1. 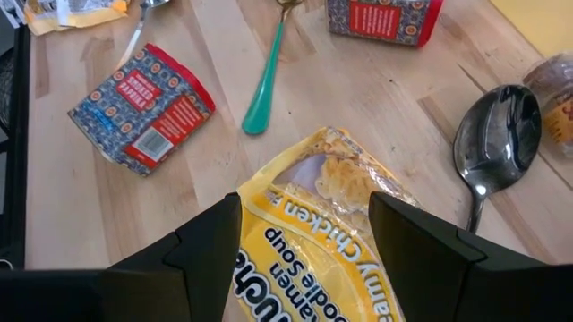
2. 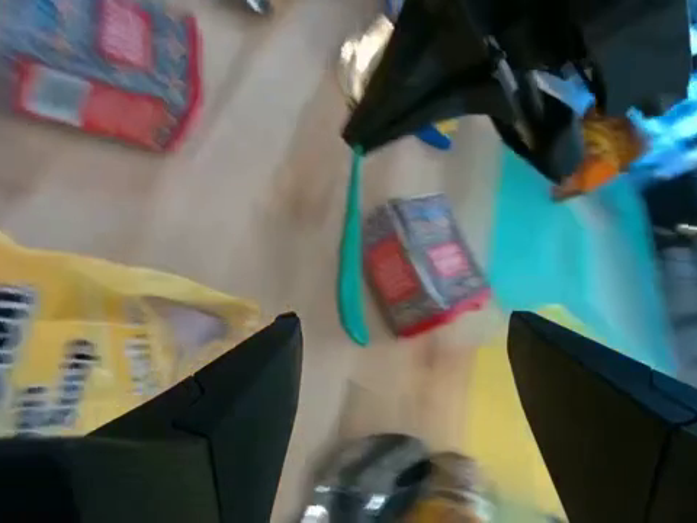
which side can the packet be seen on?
Left.
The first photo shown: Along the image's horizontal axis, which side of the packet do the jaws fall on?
Right.
